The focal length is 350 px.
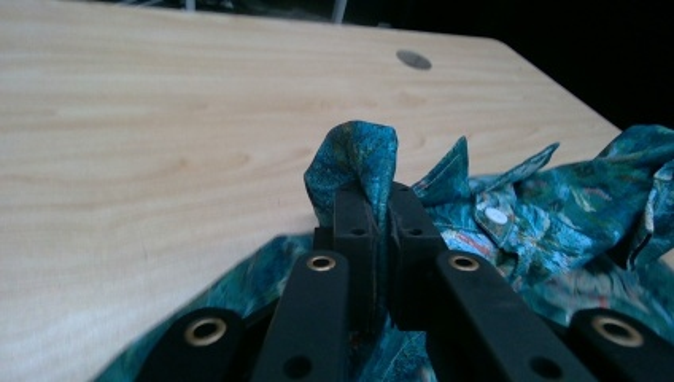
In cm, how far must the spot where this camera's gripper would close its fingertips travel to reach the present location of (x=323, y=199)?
1.6

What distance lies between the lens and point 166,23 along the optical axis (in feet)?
1.160

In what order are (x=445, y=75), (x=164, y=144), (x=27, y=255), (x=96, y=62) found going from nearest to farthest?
(x=27, y=255) < (x=164, y=144) < (x=96, y=62) < (x=445, y=75)

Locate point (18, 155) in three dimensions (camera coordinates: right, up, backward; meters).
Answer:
(-0.191, 0.022, -0.205)

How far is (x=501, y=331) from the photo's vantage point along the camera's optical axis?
0.053 meters

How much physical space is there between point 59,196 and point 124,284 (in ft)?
0.231

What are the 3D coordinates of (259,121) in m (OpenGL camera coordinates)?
(-0.064, 0.057, -0.284)

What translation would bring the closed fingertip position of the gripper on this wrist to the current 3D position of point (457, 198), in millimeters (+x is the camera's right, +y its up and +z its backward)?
(56, 4, -75)

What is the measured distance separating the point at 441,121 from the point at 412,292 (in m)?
0.311

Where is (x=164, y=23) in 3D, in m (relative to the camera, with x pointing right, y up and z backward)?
(-0.178, 0.173, -0.352)

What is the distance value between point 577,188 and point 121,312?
259mm

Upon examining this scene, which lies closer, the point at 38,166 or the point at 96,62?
the point at 38,166

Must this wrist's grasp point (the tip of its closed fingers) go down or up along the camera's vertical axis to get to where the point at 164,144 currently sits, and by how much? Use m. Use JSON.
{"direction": "up", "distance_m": 0.041}

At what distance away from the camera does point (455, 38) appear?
21.77 inches

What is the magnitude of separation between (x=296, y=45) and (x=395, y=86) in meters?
0.122

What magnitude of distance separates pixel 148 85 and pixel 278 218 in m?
0.166

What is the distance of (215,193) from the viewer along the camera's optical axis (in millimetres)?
223

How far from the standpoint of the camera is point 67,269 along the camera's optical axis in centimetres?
16.8

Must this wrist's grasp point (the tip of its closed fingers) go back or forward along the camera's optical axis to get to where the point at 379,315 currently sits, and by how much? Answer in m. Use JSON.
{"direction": "back", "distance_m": 0.030}

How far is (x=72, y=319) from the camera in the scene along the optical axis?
0.507 ft

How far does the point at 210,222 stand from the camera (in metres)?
0.208

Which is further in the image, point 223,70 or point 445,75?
point 445,75

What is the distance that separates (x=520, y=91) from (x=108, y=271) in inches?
20.15

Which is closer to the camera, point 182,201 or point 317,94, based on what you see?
point 182,201

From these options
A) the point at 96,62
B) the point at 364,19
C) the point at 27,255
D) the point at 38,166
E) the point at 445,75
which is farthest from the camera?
the point at 364,19

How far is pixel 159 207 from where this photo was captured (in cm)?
20.5

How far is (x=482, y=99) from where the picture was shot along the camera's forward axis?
426 mm
